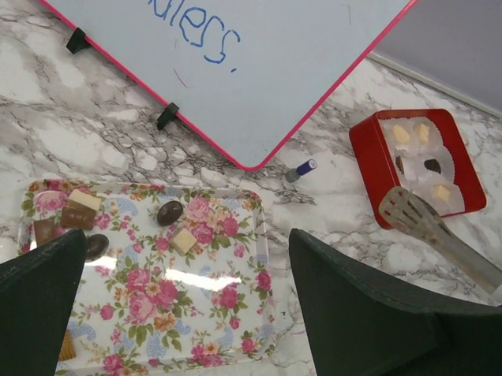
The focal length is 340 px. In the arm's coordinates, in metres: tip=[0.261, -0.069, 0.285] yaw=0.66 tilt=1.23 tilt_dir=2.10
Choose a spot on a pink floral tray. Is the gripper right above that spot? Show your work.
Pink floral tray: pixel (211, 314)
Going straight down, the gripper lands at: (116, 283)
Gap right in the image ≈ 0.116 m
Gap up in the image ≈ -0.035 m
Image right, in the arm's axes = (cos(yaw), sin(yaw)) = (cos(0.66), sin(0.66)) = (0.790, 0.613)
Image up, in the arm's axes = (-sin(yaw), cos(yaw)) = (-0.613, 0.790)
Move = gap right × image right + gap up × image up = 0.116 × (0.790, 0.613) + (-0.035) × (-0.613, 0.790) = (0.113, 0.043) m
Goal = tip + move = (0.261, -0.069) + (0.113, 0.043) = (0.374, -0.026) m
Distance to move = √(0.113² + 0.043²) = 0.121 m
Lined up (within 0.02 m)? 0.121 ≥ 0.02, so no
